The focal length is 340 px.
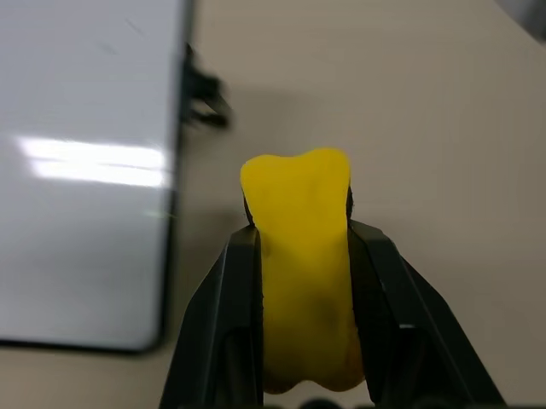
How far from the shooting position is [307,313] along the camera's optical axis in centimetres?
8.5

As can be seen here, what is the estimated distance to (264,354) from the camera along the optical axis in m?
0.082

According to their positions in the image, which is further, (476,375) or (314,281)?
(314,281)

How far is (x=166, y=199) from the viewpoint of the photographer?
0.473 ft

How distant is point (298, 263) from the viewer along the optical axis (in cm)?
8.8

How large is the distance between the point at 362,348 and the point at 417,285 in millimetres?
22

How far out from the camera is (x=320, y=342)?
83mm

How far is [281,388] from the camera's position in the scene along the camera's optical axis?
8.0 centimetres

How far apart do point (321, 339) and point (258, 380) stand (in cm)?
2.1

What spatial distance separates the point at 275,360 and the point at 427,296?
0.039 meters

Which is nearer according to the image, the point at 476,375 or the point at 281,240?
the point at 476,375

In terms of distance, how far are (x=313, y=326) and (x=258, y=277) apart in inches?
0.81

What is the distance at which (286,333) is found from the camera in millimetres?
84

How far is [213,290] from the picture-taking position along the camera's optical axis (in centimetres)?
7.0

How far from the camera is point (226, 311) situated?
0.064 meters

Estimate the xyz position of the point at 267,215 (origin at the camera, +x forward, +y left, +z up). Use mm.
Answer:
(95, 0, -3)

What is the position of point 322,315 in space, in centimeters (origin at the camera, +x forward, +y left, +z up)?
(8.5, -1.3, -2.8)

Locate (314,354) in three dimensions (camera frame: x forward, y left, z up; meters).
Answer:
(0.082, -0.011, -0.037)
